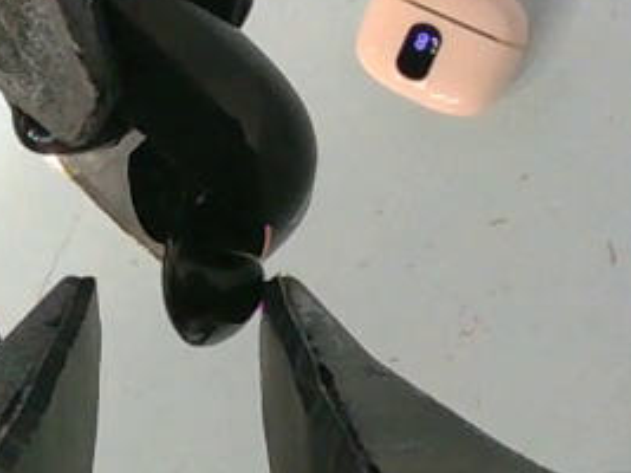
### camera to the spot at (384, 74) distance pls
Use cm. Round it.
The scene depth at the spot at (384, 74) is 34cm.

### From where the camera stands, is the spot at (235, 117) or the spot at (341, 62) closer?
When the spot at (235, 117) and the spot at (341, 62) are compared by distance to the camera, the closer is the spot at (235, 117).

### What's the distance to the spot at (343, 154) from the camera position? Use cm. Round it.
Seen from the camera, the spot at (343, 154) lies at a depth of 37cm.

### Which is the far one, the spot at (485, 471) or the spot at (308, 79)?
Depth comparison of the spot at (485, 471) and the spot at (308, 79): the farther is the spot at (308, 79).

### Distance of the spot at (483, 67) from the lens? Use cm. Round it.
The distance between the lens and the spot at (483, 67) is 33cm.

